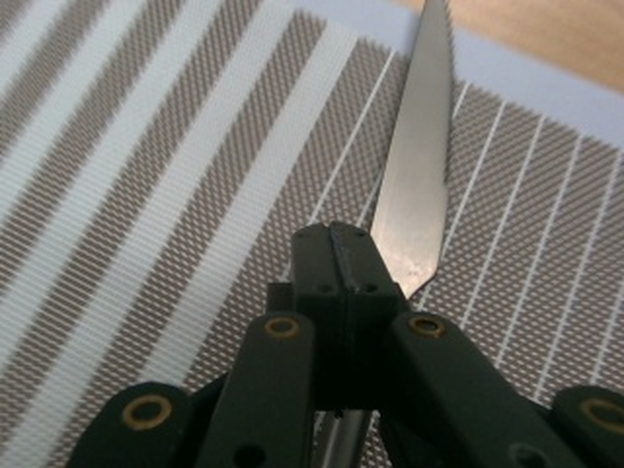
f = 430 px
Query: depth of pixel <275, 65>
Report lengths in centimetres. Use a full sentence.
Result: The camera sees pixel <275, 65> at a depth of 13.5 centimetres.
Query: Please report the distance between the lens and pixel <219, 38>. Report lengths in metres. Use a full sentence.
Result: In camera coordinates, pixel <219, 38> has a depth of 0.136 metres.
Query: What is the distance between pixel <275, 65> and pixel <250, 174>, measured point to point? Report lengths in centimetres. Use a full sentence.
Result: The real-world distance between pixel <275, 65> and pixel <250, 174> is approximately 3.8 centimetres.
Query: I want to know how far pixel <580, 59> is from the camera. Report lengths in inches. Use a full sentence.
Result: In camera coordinates, pixel <580, 59> has a depth of 5.7 inches.
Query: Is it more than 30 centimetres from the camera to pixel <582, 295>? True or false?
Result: False
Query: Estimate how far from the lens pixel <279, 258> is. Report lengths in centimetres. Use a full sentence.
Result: Pixel <279, 258> has a depth from the camera of 12.2 centimetres.
